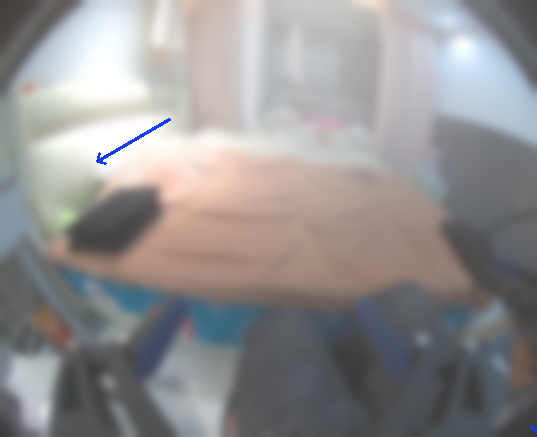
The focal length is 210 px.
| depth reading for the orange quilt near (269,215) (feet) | 2.1 |
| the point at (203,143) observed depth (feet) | 4.2 |
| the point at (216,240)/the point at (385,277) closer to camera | point at (385,277) |
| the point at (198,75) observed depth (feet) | 4.7 |
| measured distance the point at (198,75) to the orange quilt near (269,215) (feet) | 5.7 |
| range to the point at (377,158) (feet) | 5.5 |
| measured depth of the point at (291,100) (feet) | 7.5 |
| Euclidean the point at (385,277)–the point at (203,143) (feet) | 4.4 |
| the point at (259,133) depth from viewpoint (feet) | 5.4 |
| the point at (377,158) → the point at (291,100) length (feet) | 4.6 |
